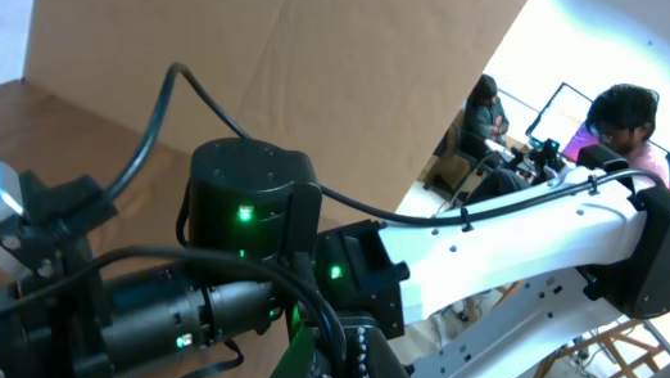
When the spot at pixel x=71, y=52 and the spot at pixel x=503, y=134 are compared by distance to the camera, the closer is the spot at pixel x=71, y=52.
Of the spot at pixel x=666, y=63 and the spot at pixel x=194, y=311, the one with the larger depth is the spot at pixel x=666, y=63.
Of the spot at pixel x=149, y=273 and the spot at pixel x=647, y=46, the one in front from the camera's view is the spot at pixel x=149, y=273.
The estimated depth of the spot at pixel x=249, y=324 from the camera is 9.9 in.
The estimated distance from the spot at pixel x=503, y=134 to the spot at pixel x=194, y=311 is 156.1 in.
